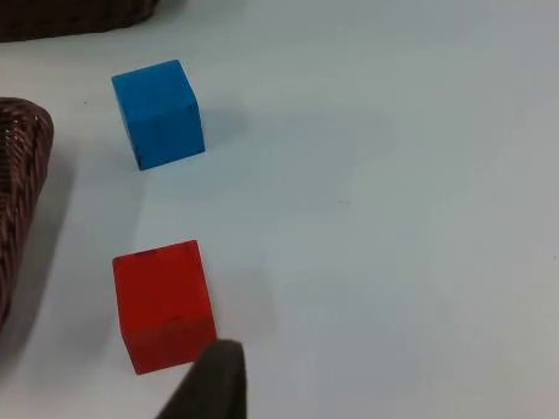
Looking at the picture, what's the actual width of the blue cube? I'd estimate 4.9 cm.
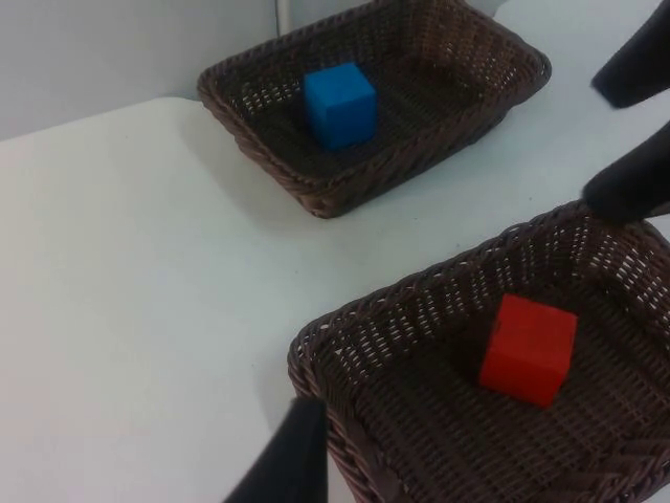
Looking at the picture, what's the actual width of the red cube at (527, 361)? I'd estimate 5.1 cm.
